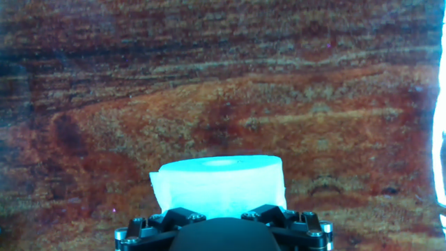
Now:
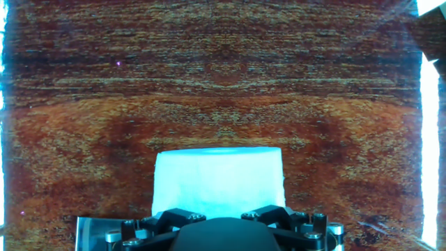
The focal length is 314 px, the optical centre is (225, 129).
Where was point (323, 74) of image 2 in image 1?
[410, 44]
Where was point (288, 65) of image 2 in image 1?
[376, 37]
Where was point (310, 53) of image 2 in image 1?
[396, 23]
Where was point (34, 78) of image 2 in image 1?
[131, 68]
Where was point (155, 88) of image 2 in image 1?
[248, 69]
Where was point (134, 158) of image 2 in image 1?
[233, 139]
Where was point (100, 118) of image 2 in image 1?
[198, 103]
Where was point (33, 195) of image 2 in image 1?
[139, 183]
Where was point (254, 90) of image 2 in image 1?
[345, 64]
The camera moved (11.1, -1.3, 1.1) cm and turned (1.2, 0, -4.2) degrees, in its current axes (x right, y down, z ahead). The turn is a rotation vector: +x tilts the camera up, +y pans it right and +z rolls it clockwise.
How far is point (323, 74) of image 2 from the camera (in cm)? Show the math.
Match in image 1: (410, 44)
Lens distortion: small
With the camera's turn undone = (410, 44) rotated by (-1.2, 0, 4.2) degrees = (415, 65)
Shift in x = 415 - 323 = 92 px
Pixels from centre = 415 - 225 = 190 px
Depth = (focal length × move right - pixels from centre × move ahead) / shift = (314 × 11.1 - 190 × 1.1) / 92 = (3485.4 - 209) / 92 = 3276.4 / 92 = 35.6 cm
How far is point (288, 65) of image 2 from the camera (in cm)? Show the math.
Match in image 1: (376, 37)
Lens distortion: small
With the camera's turn undone = (376, 37) rotated by (-1.2, 0, 4.2) degrees = (381, 55)
Shift in x = 381 - 288 = 93 px
Pixels from centre = 381 - 225 = 156 px
Depth = (focal length × move right - pixels from centre × move ahead) / shift = (314 × 11.1 - 156 × 1.1) / 93 = (3485.4 - 171.6) / 93 = 3313.8 / 93 = 35.6 cm
